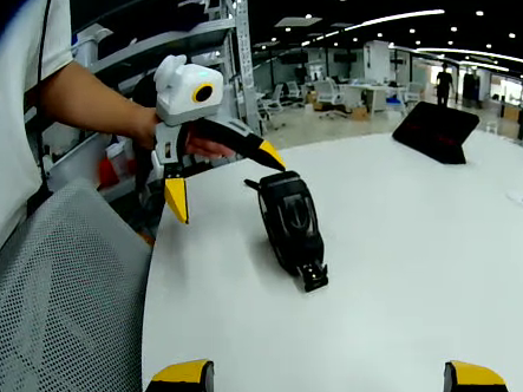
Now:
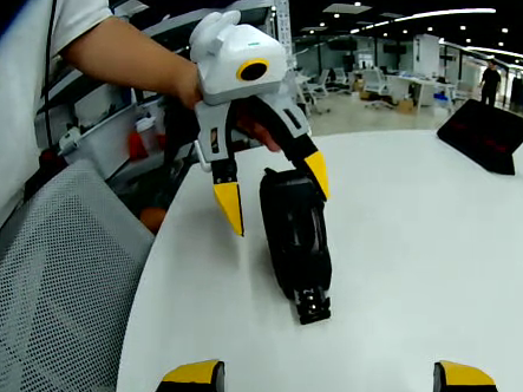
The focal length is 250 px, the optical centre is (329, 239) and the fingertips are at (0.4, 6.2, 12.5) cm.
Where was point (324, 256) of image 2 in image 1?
[316, 236]
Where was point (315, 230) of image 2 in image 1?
[309, 215]
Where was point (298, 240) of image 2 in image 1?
[299, 221]
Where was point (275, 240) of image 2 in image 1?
[276, 227]
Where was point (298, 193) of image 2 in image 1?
[291, 187]
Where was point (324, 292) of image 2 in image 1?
[320, 264]
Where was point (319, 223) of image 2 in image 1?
[311, 210]
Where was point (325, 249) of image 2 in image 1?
[317, 231]
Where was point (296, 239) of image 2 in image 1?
[298, 220]
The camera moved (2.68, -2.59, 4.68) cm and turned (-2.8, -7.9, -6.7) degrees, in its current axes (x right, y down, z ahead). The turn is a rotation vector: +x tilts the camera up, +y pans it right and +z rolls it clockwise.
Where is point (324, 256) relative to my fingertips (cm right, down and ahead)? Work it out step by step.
In image 1: (316, 236)
Lens distortion: small
Without the rotation = (316, 236) rotated by (2.8, 7.9, 6.7) degrees = (352, 224)
Shift in y = 224 - 256 = -32 px
Pixels from centre = 224 - 239 = -15 px
Depth = (focal length × move down - pixels from centre × move ahead) / shift = (250 × (-2.59) - (-15) × 4.68) / (-32) = (-647.5 - (-70.2)) / (-32) = -577.3 / (-32) = 18.0 cm
Right of the camera = (x - centre x) × depth / focal length = (324 - 329) × 18.0 / 250 = -0.4 cm
Down from the camera = (y - centre y) × depth / focal length = (256 - 239) × 18.0 / 250 = 1.2 cm
From the fingertips = (right, down, depth) - fingertips = (-0.4, 1.2, 18.0) - (0.4, 6.2, 12.5) = (-0.8, -5.0, 5.5) cm
Between the fingers? no
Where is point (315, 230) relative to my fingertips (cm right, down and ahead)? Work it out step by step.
In image 1: (309, 215)
Lens distortion: small
Without the rotation = (309, 215) rotated by (2.8, 7.9, 6.7) degrees = (347, 202)
Shift in x = 347 - 315 = 32 px
Pixels from centre = 347 - 329 = 18 px
Depth = (focal length × move right - pixels from centre × move ahead) / shift = (250 × 2.68 - 18 × 4.68) / 32 = (670 - 84.24) / 32 = 585.76 / 32 = 18.3 cm
Right of the camera = (x - centre x) × depth / focal length = (315 - 329) × 18.3 / 250 = -1.0 cm
Down from the camera = (y - centre y) × depth / focal length = (230 - 239) × 18.3 / 250 = -0.7 cm
From the fingertips = (right, down, depth) - fingertips = (-1.0, -0.7, 18.3) - (0.4, 6.2, 12.5) = (-1.4, -6.9, 5.8) cm
Between the fingers? no
